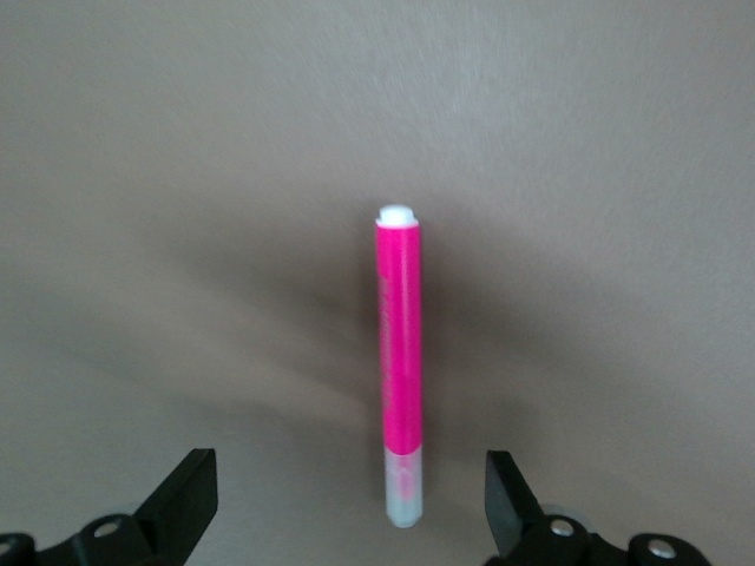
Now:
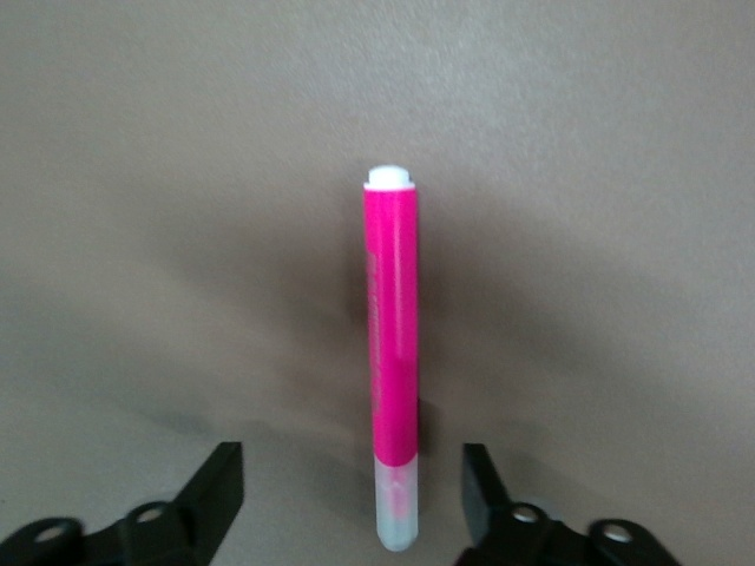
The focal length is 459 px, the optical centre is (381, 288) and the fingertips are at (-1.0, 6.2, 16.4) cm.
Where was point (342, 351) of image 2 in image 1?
[349, 344]
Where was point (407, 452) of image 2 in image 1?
[415, 442]
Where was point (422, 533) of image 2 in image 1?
[425, 509]
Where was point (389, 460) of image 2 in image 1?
[398, 450]
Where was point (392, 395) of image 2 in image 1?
[401, 396]
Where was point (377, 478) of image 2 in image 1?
[387, 465]
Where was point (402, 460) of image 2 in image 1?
[410, 449]
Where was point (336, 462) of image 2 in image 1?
[343, 441]
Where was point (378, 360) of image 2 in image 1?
[388, 365]
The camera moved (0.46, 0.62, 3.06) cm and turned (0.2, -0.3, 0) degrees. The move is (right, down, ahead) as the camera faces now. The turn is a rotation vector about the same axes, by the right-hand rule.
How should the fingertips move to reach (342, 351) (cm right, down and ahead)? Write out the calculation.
Same point in image 1: (349, 344)
Lens distortion: small
With the camera's turn undone = (349, 344) rotated by (-0.2, 0.3, 0) degrees = (351, 346)
Parallax in x = 351 - 342 = 9 px, too small to triangulate
Depth by eye ≈ 16.0 cm
Right of the camera = (x - centre x) * depth / focal length = (342 - 381) * 16.0 / 459 = -1.4 cm
Down from the camera = (y - centre y) * depth / focal length = (351 - 288) * 16.0 / 459 = 2.2 cm
Offset = (right, down, depth) - fingertips = (-1.4, 2.2, 16.0) - (-1.0, 6.2, 16.4) = (-0.4, -4.0, -0.4) cm
Between the fingers? no
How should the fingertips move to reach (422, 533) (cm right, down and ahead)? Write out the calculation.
Same point in image 1: (425, 509)
Lens distortion: small
With the camera's turn undone = (425, 509) rotated by (-0.2, 0.3, 0) degrees = (428, 511)
Parallax in y = 511 - 533 = -22 px
Pixels from centre = 511 - 288 = 223 px
Depth = (focal length * move down - pixels from centre * move ahead) / parallax = (459 * 0.62 - 223 * 3.06) / (-22) = (284.58 - 682.38) / (-22) = -397.8 / (-22) = 18.1 cm
Right of the camera = (x - centre x) * depth / focal length = (422 - 381) * 18.1 / 459 = 1.6 cm
Down from the camera = (y - centre y) * depth / focal length = (533 - 288) * 18.1 / 459 = 9.7 cm
Offset = (right, down, depth) - fingertips = (1.6, 9.7, 18.1) - (-1.0, 6.2, 16.4) = (2.6, 3.5, 1.7) cm
Between the fingers? no
